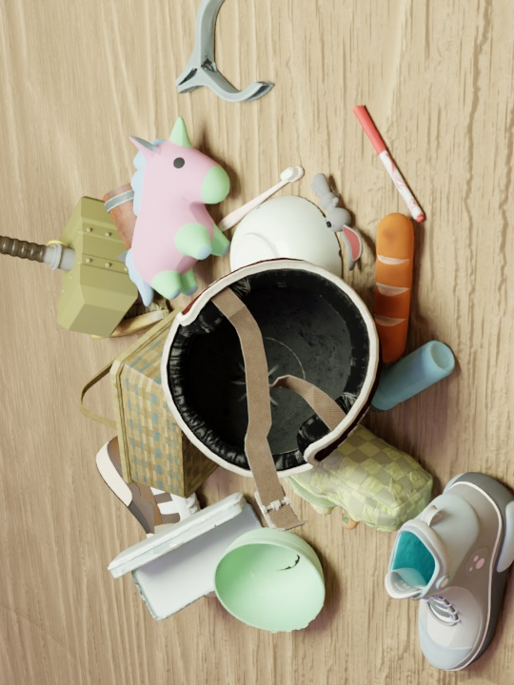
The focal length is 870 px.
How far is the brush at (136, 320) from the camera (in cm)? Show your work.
Opposite edges: (110, 337), (166, 300)
Real size across the line of sight ≈ 10.2 cm
Size in the image = √((166 − 110)² + (337 − 300)²) = 67 px
Depth = focal length × real size ÷ size in the image = 870 × 10.2 ÷ 67 = 132.4 cm
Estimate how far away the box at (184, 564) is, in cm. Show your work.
Opposite edges: (113, 577), (247, 501)
Real size across the line of sight ≈ 21.4 cm
Size in the image = √((247 − 113)² + (577 − 501)²) = 154 px
Depth = focal length × real size ÷ size in the image = 870 × 21.4 ÷ 154 = 120.9 cm
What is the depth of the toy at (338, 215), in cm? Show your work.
Opposite edges: (317, 173), (359, 263)
Real size across the line of sight ≈ 11.0 cm
Size in the image = √((359 − 317)² + (263 − 173)²) = 99 px
Depth = focal length × real size ÷ size in the image = 870 × 11.0 ÷ 99 = 96.7 cm
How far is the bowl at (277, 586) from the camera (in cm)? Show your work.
Opposite edges: (214, 579), (325, 579)
Real size across the line of sight ≈ 14.9 cm
Size in the image = 325 − 214 = 111 px
Depth = focal length × real size ÷ size in the image = 870 × 14.9 ÷ 111 = 116.8 cm
